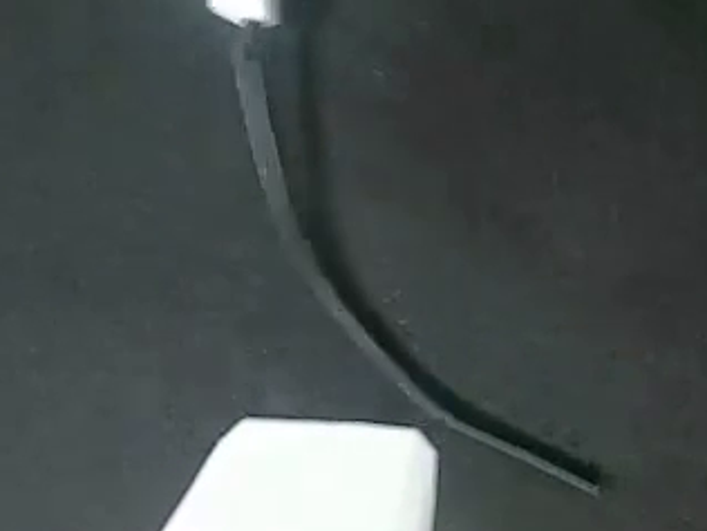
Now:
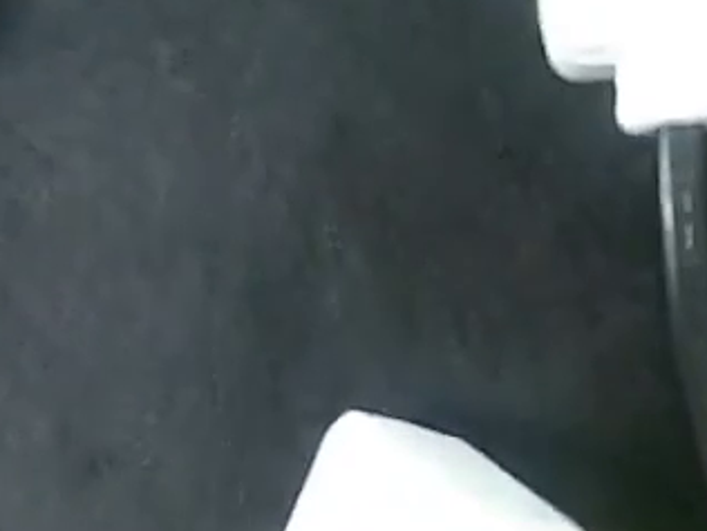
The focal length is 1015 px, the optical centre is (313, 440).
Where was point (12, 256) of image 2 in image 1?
[394, 82]
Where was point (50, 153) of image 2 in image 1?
[412, 11]
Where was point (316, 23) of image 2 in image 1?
out of view
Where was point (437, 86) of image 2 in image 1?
out of view
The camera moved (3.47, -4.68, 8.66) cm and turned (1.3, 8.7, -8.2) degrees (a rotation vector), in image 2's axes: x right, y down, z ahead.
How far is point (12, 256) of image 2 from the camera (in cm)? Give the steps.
Match in image 1: (394, 82)
Lens distortion: small
Without the rotation = (394, 82) rotated by (-1.3, -8.7, 8.2) degrees = (288, 113)
Shift in x = 288 - 12 = 276 px
Pixels from centre = 288 - 313 = -25 px
Depth = (focal length * move right - pixels from centre * move ahead) / shift = (1015 * 3.47 - (-25) * 8.66) / 276 = (3522.05 - (-216.5)) / 276 = 3738.55 / 276 = 13.5 cm
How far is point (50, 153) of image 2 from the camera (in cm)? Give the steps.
Match in image 1: (412, 11)
Lens distortion: small
Without the rotation = (412, 11) rotated by (-1.3, -8.7, 8.2) degrees = (315, 48)
Shift in x = 315 - 50 = 265 px
Pixels from centre = 315 - 313 = 2 px
Depth = (focal length * move right - pixels from centre * move ahead) / shift = (1015 * 3.47 - 2 * 8.66) / 265 = (3522.05 - 17.32) / 265 = 3504.73 / 265 = 13.2 cm
